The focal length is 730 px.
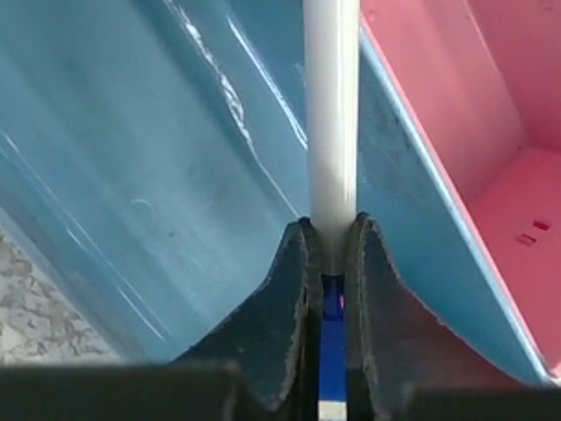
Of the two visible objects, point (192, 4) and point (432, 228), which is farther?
point (192, 4)

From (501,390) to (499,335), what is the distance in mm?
158

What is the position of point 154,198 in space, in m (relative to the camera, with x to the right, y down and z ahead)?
(-0.035, -0.004, 0.205)

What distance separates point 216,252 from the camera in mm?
217

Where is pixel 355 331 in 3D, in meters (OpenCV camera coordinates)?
(0.009, 0.015, 0.091)

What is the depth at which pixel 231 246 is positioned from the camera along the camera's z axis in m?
0.219

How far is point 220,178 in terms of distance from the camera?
0.693 ft

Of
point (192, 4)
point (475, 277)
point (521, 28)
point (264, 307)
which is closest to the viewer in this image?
point (264, 307)

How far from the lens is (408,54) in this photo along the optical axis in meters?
0.227

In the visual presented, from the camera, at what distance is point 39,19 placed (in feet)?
0.592

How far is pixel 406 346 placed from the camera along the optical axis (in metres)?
0.085

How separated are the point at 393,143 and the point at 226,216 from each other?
72 millimetres

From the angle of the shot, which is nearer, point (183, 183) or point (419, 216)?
point (419, 216)

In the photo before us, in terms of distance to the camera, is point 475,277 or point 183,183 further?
point 183,183

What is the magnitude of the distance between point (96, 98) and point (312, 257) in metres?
0.095

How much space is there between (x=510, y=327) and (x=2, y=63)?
14.0cm

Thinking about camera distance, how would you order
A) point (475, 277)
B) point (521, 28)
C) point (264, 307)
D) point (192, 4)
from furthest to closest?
point (521, 28) → point (192, 4) → point (475, 277) → point (264, 307)

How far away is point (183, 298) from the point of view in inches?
8.51

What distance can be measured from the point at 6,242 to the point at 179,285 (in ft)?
0.158

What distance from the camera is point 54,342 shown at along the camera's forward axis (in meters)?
0.207

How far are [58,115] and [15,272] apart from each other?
0.043 m

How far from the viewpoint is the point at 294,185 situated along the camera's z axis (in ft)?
0.726

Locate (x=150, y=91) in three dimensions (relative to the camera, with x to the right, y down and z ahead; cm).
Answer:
(-3.5, -3.2, 19.6)
